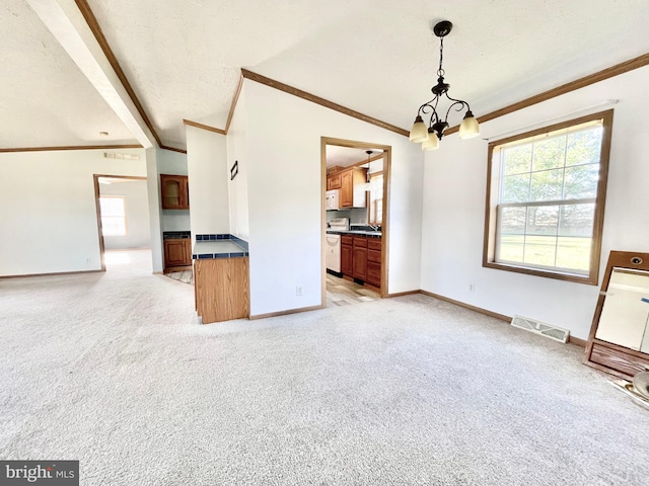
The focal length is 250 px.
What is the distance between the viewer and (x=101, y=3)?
1942mm

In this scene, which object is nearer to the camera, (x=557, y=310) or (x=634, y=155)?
(x=634, y=155)

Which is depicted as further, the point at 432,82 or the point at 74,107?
the point at 74,107

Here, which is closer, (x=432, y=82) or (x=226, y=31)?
(x=226, y=31)

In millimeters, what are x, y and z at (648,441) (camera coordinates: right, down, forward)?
(1692, 1041, 1312)

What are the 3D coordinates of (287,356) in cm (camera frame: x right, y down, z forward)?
(-32, 98, 215)

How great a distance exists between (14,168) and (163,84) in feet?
14.6

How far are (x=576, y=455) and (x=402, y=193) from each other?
3041 millimetres

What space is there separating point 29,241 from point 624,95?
352 inches

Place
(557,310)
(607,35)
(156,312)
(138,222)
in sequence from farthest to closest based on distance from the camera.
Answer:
(138,222) → (156,312) → (557,310) → (607,35)

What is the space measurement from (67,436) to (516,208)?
13.5 ft

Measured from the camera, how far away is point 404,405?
1.58 m

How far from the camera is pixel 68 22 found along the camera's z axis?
1826mm

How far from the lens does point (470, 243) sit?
3258 mm

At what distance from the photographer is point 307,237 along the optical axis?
3139mm

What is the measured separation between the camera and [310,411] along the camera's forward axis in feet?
5.02

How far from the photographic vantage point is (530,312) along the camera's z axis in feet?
8.81

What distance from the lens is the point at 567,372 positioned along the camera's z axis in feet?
6.35

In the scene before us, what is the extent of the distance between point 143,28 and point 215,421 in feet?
10.3

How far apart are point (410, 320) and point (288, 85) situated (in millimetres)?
3072

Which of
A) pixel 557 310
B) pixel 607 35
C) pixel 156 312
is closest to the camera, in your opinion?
pixel 607 35

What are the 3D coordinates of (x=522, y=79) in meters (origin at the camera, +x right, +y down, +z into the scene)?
(1.90, -1.57, 2.40)

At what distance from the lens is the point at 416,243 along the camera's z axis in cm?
389
